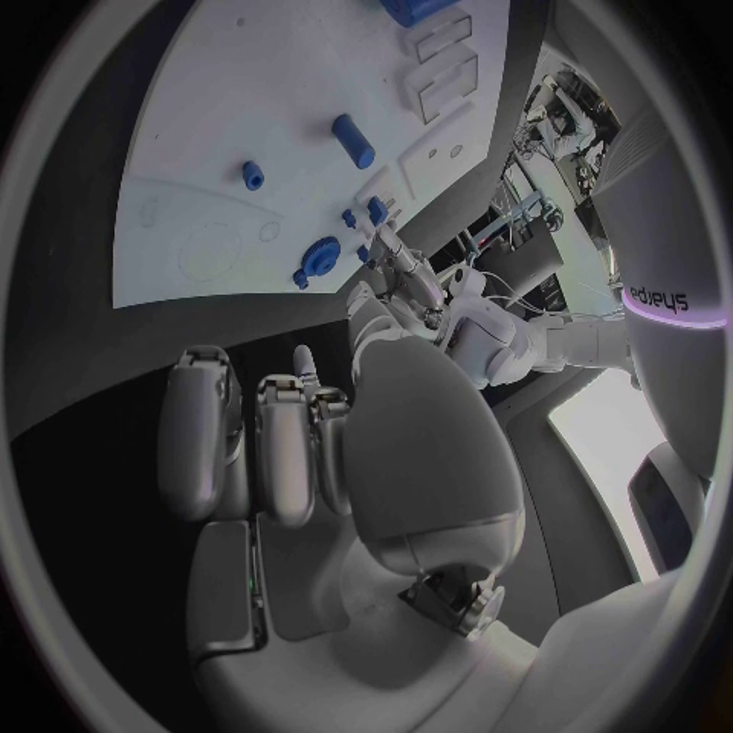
What's the z-distance of the surface at 370,190 from the camera? Measure in centimeters.
approx. 20.8 centimetres
Quick one: the surface at 223,306 or the surface at 237,177, which is farther out from the camera?
the surface at 223,306
Is the gap between the camera and the surface at 298,281 smaller than 42 centimetres?
yes
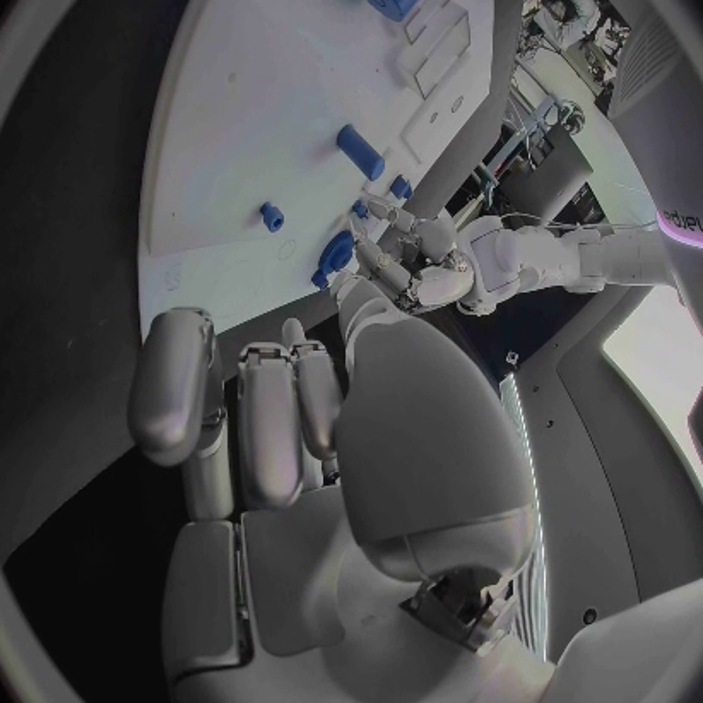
What's the z-distance of the surface at 298,146 from the camera? Measure in centimeters.
approx. 12.0 centimetres
Quick one: the surface at 428,161 or the surface at 356,141, which is farther out from the camera?
the surface at 428,161
Is the gap between the camera and the surface at 202,260 smaller than 30 centimetres?
yes
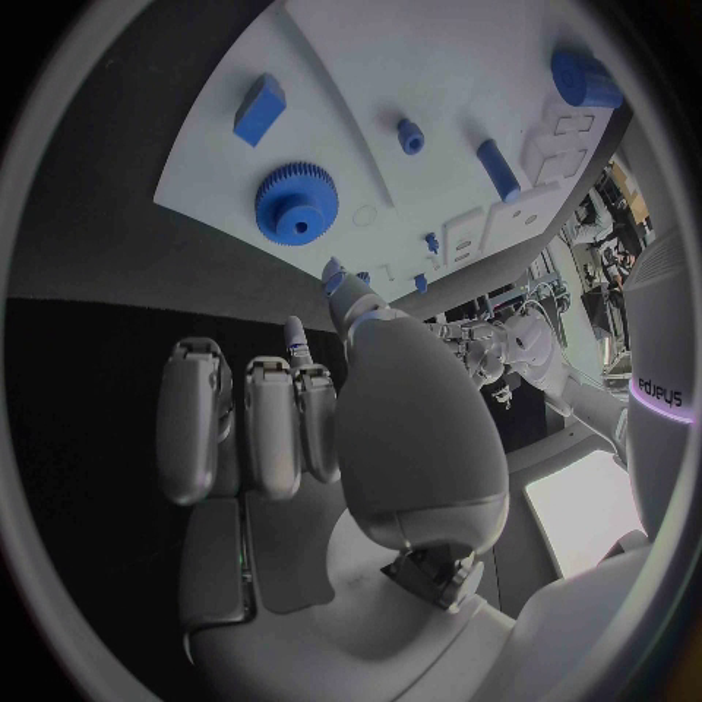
What's the z-distance of the surface at 477,204 from the camera? Measure in centimeters.
approx. 16.6 centimetres
Quick one: the surface at 455,282 or the surface at 414,167, which is farther out from the camera?
the surface at 455,282
Is the gap between the camera and the surface at 397,209 smaller than 30 centimetres?
yes
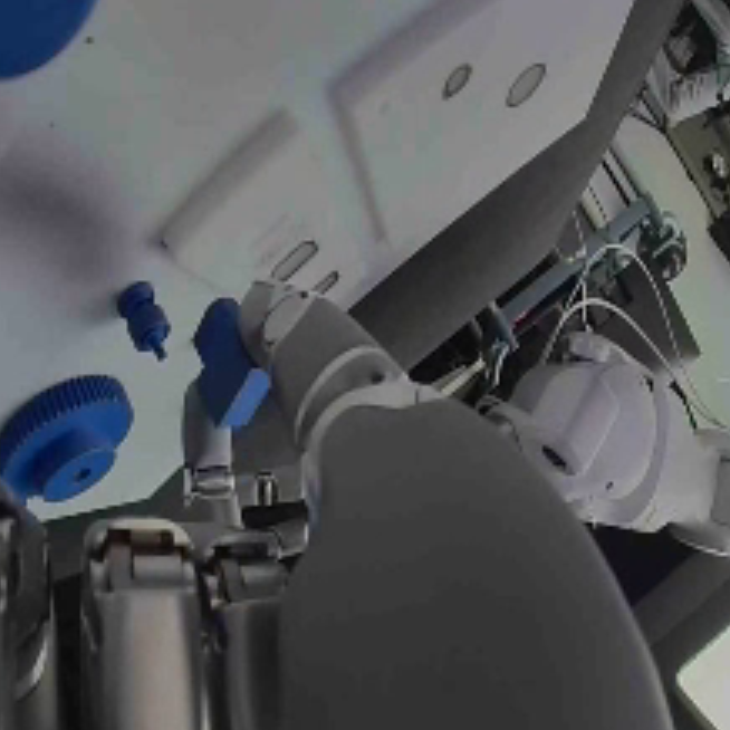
What's the z-distance of the surface at 249,205 from the camera? Measure in centimeters.
approx. 13.8 centimetres
Quick one: the surface at 373,118 or the surface at 142,68, which is farther out from the camera?
the surface at 373,118
Is the gap between the camera and the surface at 135,403 smaller than 40 centimetres?
yes
